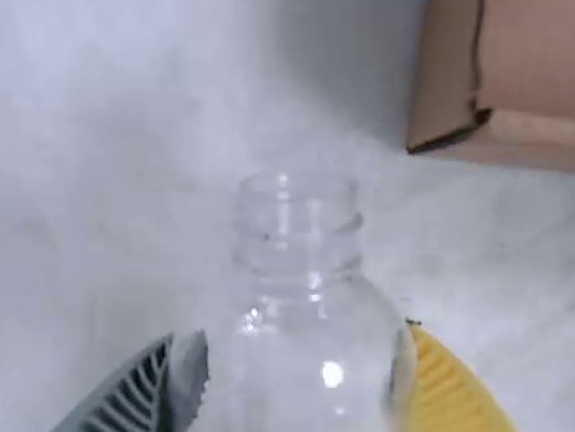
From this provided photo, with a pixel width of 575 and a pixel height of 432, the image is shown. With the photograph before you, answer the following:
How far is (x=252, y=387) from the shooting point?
0.093 meters

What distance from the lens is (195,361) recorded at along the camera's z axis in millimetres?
101

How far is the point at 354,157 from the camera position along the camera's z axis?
15.1 centimetres

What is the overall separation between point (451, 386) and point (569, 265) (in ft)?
0.216

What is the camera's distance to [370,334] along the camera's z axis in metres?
0.100

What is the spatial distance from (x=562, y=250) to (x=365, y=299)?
0.073 m

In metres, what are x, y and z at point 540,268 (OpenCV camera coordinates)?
(0.065, 0.014, 0.151)

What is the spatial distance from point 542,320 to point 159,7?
4.96 inches

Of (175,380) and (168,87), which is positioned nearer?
(175,380)

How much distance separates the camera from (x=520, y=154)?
117mm

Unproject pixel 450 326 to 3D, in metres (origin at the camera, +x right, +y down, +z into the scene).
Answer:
(0.043, 0.029, 0.152)

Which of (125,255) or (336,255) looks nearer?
(336,255)

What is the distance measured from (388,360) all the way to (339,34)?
0.086m

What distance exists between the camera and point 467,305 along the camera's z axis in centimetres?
15.2

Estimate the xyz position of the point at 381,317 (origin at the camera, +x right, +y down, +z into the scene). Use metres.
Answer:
(0.017, 0.019, 0.106)

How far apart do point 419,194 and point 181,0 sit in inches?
3.04

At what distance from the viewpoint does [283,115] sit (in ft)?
0.495

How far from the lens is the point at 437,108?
4.69 inches

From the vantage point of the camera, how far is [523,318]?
152 millimetres

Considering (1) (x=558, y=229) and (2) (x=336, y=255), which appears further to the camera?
(1) (x=558, y=229)

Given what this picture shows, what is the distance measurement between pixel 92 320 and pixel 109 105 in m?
0.056
